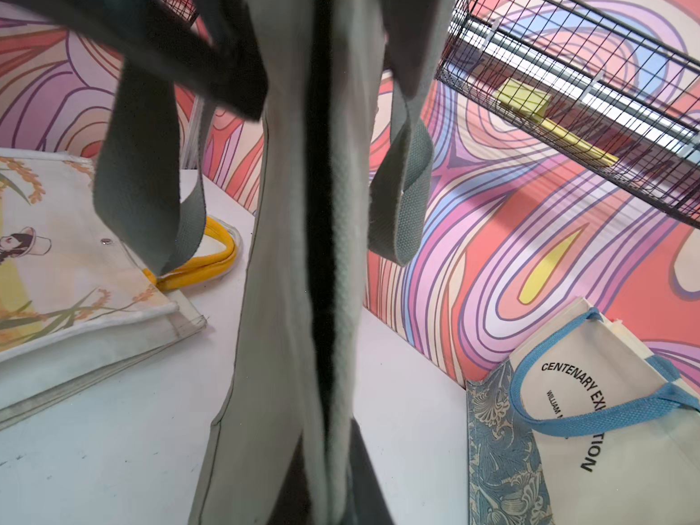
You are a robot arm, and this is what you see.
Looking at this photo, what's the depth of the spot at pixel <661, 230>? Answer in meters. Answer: ~0.466 meters
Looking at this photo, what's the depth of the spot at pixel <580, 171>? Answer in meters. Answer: ~0.486 meters
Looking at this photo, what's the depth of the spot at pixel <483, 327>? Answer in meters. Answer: ~0.585 meters
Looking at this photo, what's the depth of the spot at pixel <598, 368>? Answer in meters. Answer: ~0.368 meters
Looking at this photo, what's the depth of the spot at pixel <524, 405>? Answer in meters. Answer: ~0.431 meters
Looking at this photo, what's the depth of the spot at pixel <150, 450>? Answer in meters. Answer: ~0.251 meters
